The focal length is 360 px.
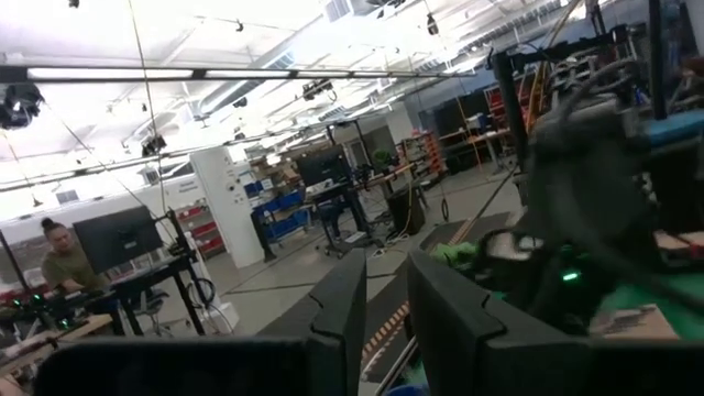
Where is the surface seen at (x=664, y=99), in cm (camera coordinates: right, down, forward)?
(70.3, -23.1, 79.7)

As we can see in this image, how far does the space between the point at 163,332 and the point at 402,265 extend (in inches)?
107.24

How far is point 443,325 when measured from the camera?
0.073m

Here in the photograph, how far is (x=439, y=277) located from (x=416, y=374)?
2.289ft

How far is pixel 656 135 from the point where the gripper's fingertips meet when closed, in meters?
0.965

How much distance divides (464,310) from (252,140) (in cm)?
631.4

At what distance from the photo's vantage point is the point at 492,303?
0.231 feet

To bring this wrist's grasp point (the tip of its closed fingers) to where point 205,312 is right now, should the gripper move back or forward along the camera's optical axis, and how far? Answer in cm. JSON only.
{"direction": "forward", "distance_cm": 365.0}

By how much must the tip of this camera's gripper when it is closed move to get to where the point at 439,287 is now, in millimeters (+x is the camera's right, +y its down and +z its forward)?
(8, 0, -31)

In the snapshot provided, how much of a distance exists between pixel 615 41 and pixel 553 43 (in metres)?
0.149

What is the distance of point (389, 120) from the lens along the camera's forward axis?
5.919m

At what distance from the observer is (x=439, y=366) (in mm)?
76

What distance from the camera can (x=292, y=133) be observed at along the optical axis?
6.105m

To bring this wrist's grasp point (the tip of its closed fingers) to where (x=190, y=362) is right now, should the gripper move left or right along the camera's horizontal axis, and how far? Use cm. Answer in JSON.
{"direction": "left", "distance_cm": 2.6}

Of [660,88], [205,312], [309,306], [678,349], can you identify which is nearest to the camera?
[678,349]

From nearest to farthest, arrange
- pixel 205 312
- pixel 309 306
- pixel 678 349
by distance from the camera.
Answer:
pixel 678 349
pixel 309 306
pixel 205 312

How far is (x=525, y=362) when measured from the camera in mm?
45

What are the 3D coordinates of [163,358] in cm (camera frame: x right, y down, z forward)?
(-1.9, 1.6, 3.5)

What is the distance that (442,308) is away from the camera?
0.073 meters

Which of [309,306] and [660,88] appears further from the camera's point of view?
[660,88]

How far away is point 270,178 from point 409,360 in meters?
5.673

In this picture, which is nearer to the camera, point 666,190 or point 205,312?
point 666,190

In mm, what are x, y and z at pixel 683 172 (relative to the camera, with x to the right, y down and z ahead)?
(731, -65, 782)

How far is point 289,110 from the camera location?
6011 mm

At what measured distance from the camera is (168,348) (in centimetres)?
3.5

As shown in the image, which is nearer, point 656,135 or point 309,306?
point 309,306

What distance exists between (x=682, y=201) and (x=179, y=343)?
1.082 m
